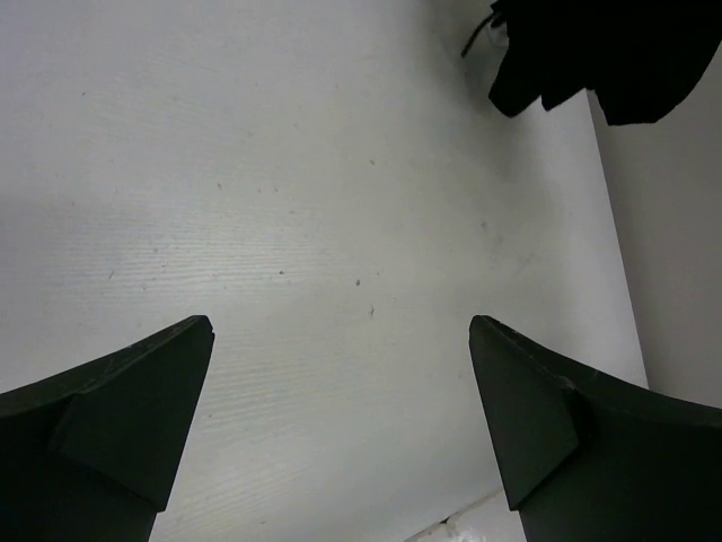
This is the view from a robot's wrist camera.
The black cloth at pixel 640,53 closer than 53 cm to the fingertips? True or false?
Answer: True
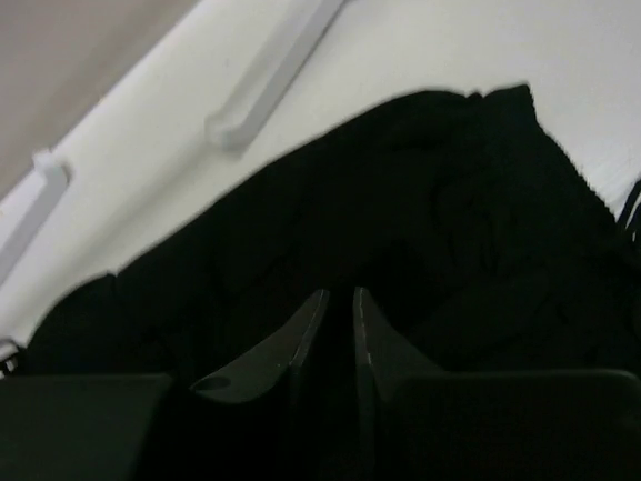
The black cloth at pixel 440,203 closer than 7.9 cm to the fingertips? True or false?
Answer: False
